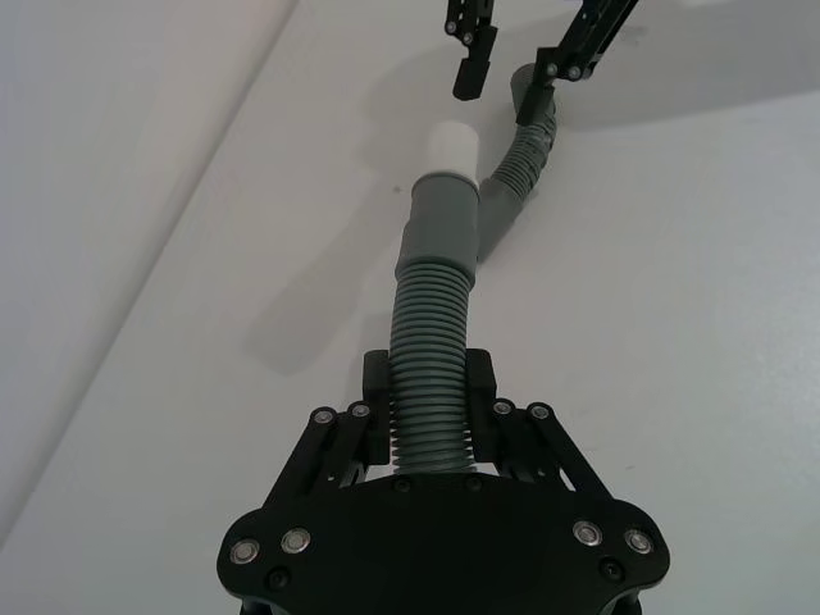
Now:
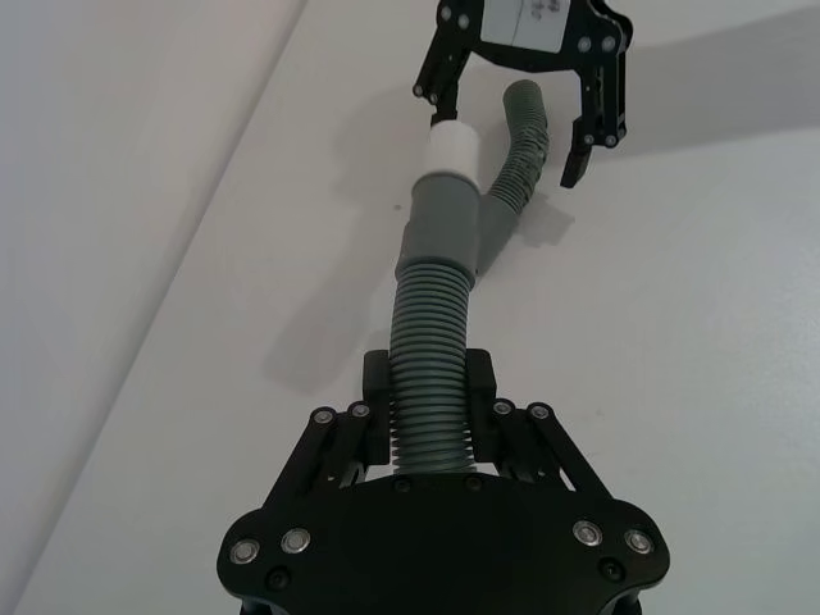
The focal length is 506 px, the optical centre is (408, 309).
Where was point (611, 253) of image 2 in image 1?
[616, 243]
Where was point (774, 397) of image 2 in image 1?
[779, 397]
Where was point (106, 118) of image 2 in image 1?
[96, 75]
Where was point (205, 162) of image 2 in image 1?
[198, 131]
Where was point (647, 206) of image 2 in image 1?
[655, 198]
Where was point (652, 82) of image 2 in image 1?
[664, 74]
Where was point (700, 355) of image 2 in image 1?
[704, 351]
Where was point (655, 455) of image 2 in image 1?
[654, 451]
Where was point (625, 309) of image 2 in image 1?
[629, 301]
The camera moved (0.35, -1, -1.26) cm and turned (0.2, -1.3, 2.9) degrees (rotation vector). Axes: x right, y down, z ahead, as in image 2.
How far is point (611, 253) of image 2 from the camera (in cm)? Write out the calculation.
In image 1: (616, 243)
Lens distortion: small
Without the rotation = (616, 243) rotated by (-0.2, 1.3, -2.9) degrees = (626, 233)
Shift in y = 233 - 253 = -20 px
Pixels from centre = 233 - 309 = -76 px
Depth = (focal length · move down - pixels from centre · move ahead) / shift = (506 · (-1) - (-76) · (-1.26)) / (-20) = (-506 - 95.76) / (-20) = -601.76 / (-20) = 30.1 cm
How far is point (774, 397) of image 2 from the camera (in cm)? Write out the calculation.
In image 1: (779, 397)
Lens distortion: small
Without the rotation = (779, 397) rotated by (-0.2, 1.3, -2.9) degrees = (801, 381)
Shift in x = 801 - 774 = 27 px
Pixels from centre = 801 - 408 = 393 px
Depth = (focal length · move right - pixels from centre · move ahead) / shift = (506 · 0.35 - 393 · (-1.26)) / 27 = (177.1 - (-495.18)) / 27 = 672.28 / 27 = 24.9 cm
